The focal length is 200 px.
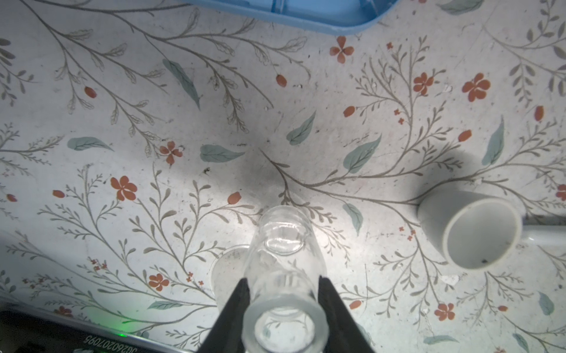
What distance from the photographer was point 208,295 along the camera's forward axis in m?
0.169

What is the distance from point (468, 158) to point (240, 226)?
17.4 cm

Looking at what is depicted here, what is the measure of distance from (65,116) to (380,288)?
26.7cm

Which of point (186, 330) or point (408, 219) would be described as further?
point (186, 330)

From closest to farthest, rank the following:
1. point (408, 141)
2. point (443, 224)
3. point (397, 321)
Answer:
point (443, 224)
point (408, 141)
point (397, 321)

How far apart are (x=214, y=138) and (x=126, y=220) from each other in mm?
94

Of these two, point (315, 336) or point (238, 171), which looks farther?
point (238, 171)

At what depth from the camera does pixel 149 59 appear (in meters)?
0.130

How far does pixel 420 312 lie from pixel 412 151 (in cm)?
13.3

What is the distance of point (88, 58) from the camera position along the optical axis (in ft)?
0.426

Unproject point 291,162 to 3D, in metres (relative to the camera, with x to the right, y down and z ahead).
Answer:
(0.006, -0.010, 0.144)

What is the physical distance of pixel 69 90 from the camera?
13.4 cm

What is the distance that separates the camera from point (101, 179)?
148mm

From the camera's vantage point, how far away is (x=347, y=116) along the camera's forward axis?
13.7 centimetres

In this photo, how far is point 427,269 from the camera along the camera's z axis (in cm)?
16.3

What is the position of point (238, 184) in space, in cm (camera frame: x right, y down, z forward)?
(-3.4, 0.5, 14.8)

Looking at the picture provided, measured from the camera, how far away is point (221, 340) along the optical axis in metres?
0.061
